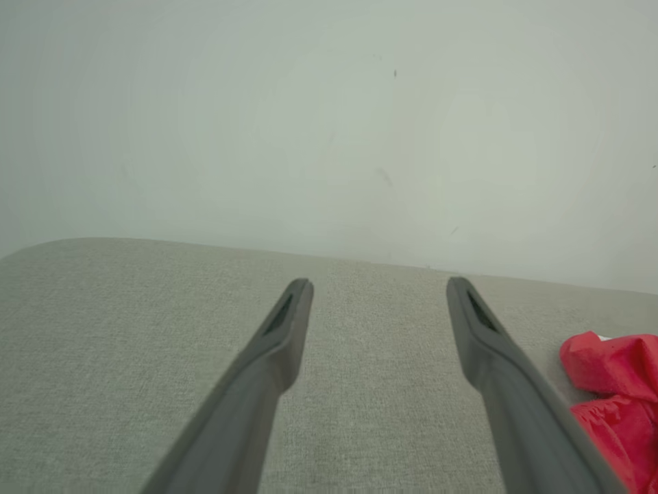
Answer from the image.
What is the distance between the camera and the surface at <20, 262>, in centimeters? about 37.1 cm
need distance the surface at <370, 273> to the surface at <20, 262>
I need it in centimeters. about 36.9 cm
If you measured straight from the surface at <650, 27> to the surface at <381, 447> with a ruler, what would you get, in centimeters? about 78.2 cm
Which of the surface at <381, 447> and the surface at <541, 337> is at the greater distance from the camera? the surface at <541, 337>
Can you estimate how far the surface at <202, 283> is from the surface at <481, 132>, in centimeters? about 50.5 cm
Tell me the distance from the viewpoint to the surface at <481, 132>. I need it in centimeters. about 56.4 cm
